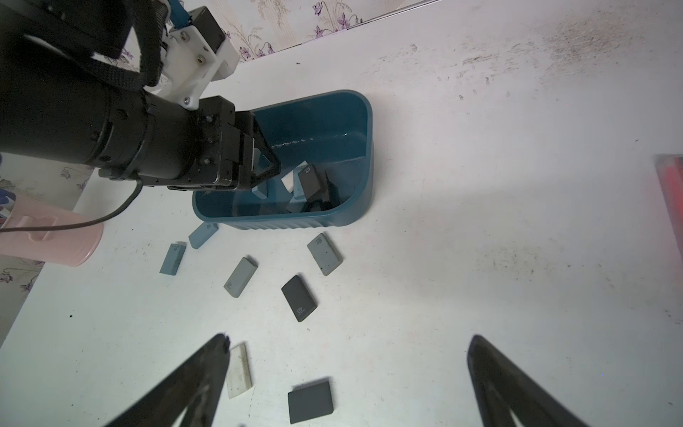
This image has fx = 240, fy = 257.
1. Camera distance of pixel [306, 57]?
approximately 0.477 metres
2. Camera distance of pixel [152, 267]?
approximately 0.393 metres
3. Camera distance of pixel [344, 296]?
approximately 0.276 metres
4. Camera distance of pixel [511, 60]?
approximately 0.326 metres
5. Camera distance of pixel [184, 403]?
approximately 0.071 metres
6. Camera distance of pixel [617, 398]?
approximately 0.182 metres
